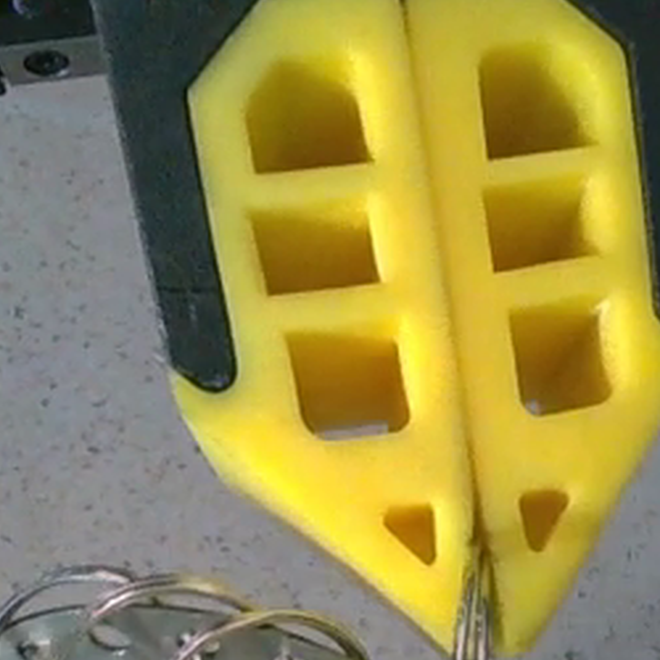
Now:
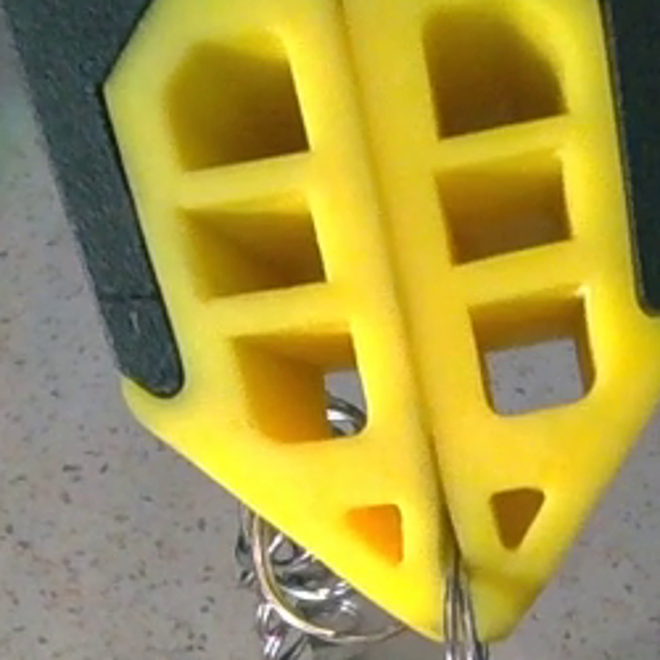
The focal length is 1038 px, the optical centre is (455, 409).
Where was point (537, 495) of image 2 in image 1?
moved
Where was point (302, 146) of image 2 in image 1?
moved
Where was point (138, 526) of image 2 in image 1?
out of view
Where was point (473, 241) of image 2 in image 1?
moved
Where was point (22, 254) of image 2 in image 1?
out of view
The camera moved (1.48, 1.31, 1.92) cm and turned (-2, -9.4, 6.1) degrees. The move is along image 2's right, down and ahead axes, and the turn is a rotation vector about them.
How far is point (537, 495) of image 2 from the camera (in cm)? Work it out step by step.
In image 1: it moved, so can't triangulate
Depth by eye ≈ 9.3 cm
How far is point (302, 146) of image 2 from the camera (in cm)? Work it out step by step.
In image 1: it moved, so can't triangulate
Depth by eye ≈ 9.2 cm
